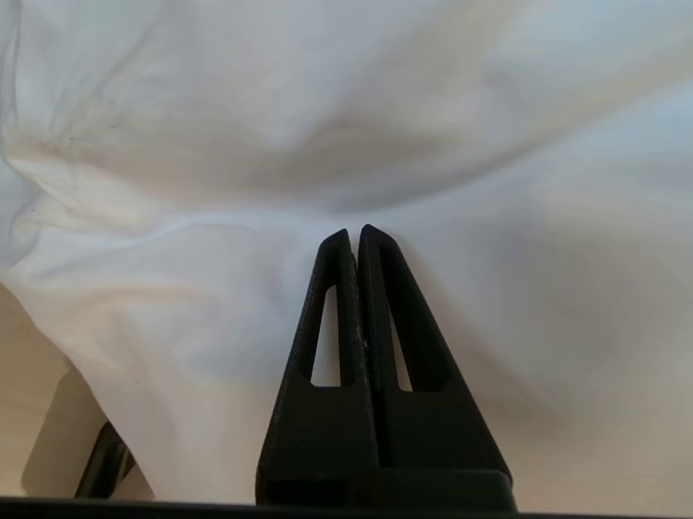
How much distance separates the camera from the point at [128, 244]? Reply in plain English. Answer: The camera is separated from the point at [128, 244] by 146 millimeters.
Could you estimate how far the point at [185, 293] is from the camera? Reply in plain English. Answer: From the viewpoint of this photo, the point at [185, 293] is 144 millimeters away.
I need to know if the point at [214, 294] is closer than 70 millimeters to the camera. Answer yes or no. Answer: no
